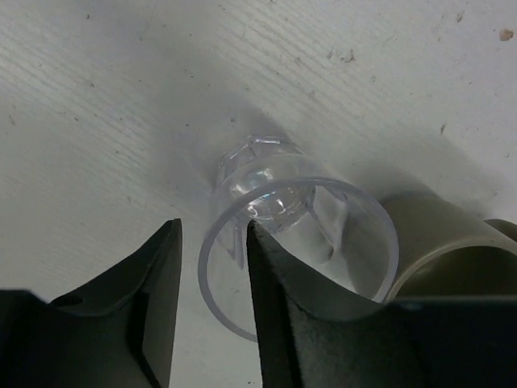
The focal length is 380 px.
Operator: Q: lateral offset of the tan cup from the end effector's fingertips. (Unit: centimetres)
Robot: Right by 8.9 cm
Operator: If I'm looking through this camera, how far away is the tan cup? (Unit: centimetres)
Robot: Approx. 14.4 cm
